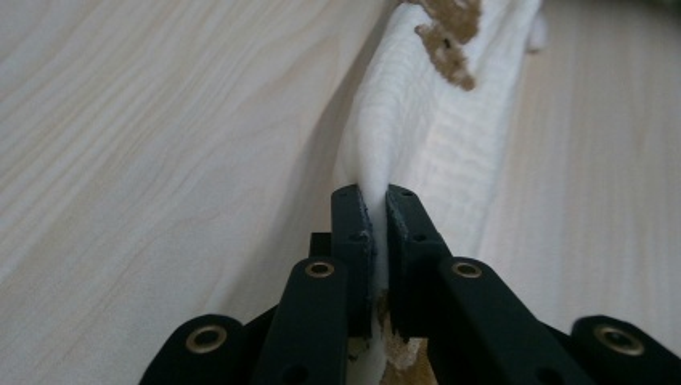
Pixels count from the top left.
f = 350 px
Query: what depth is the cloth at pixel (434, 137) at
I need it in centimetres. Use a full sentence.
Result: The cloth at pixel (434, 137) lies at roughly 14.4 cm from the camera.
Query: Let me know the depth of the spot at pixel (159, 220). I need it in centimetres. Use a full sentence.
Result: The depth of the spot at pixel (159, 220) is 12.4 cm.
Query: Need depth of the spot at pixel (598, 185) from the camera. I need it in centimetres. Use a full sentence.
Result: The camera sees the spot at pixel (598, 185) at a depth of 16.6 cm.
Query: What's the length of the vector from the cloth at pixel (434, 137) to the spot at pixel (198, 185) in centimetres? Use a full sentence.
Result: The 3D distance between the cloth at pixel (434, 137) and the spot at pixel (198, 185) comes to 9.6 cm.
Query: What's the distance between the spot at pixel (185, 44) and the spot at pixel (598, 185) in centimetres? Use a full sentence.
Result: Measured point to point, the spot at pixel (185, 44) and the spot at pixel (598, 185) are 20.8 cm apart.
